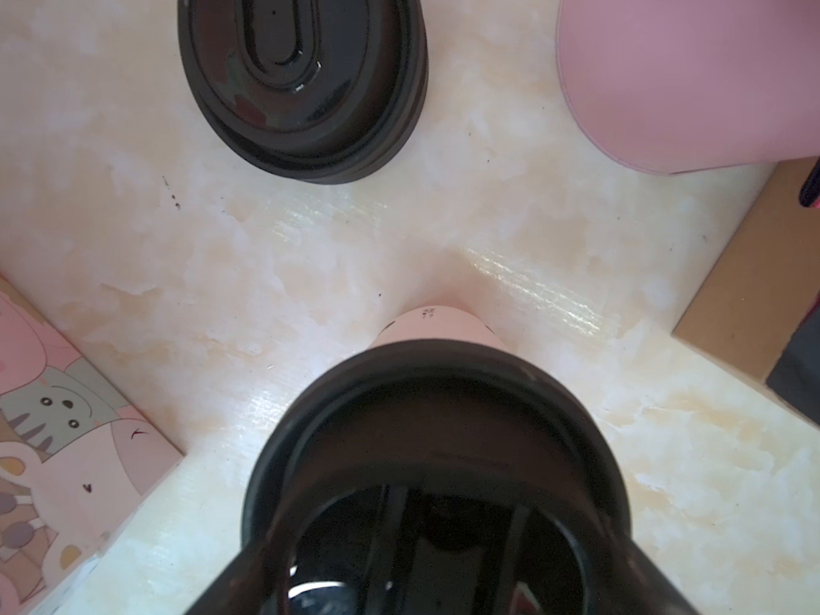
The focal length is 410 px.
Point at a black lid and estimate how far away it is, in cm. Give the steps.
Location: (303, 37)
Edge pixels: (185, 69), (426, 69)
Apparent size = 426 - 185 = 241 px
Actual size ≈ 8.2 cm
Depth = focal length · actual size / apparent size = 410 · 8.2 / 241 = 14.0 cm
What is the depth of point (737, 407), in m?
0.20
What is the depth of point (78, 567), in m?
0.15
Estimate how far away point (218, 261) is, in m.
0.19
